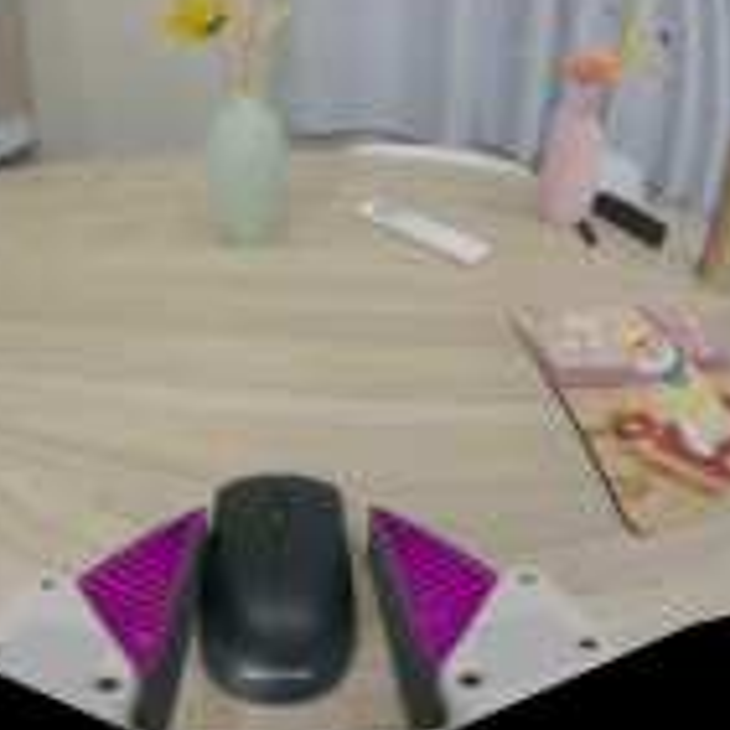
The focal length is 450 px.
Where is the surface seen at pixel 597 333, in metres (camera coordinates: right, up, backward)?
(0.198, 0.023, -0.345)

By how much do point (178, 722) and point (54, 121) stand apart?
1.280m

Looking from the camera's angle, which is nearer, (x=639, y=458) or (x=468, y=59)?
(x=639, y=458)

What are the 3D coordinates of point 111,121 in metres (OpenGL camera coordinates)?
(-0.611, 0.612, -0.881)

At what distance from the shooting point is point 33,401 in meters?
0.227

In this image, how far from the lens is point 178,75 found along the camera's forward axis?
83.8 cm

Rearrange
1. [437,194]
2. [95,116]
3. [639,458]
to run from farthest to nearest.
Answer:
1. [95,116]
2. [437,194]
3. [639,458]

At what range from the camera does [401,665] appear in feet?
0.305

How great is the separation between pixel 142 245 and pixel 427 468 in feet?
1.073

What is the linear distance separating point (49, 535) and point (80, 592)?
12.3 centimetres

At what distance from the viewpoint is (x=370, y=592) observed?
18.0 centimetres

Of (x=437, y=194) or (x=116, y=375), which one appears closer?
(x=116, y=375)

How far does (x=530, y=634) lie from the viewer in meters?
0.079

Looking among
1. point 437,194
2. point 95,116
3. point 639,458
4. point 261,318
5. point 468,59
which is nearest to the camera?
point 639,458

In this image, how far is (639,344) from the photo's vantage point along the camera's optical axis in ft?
1.119

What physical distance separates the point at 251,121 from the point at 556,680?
0.375 meters

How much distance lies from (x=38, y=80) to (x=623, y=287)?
4.277 feet

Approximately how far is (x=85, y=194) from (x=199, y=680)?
22.65 inches

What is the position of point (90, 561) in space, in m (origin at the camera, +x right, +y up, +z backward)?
(-0.121, -0.093, -0.165)

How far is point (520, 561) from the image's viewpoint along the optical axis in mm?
197

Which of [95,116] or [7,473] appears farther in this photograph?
[95,116]

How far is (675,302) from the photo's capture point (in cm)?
41.9

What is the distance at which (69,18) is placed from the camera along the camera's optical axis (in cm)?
65.9
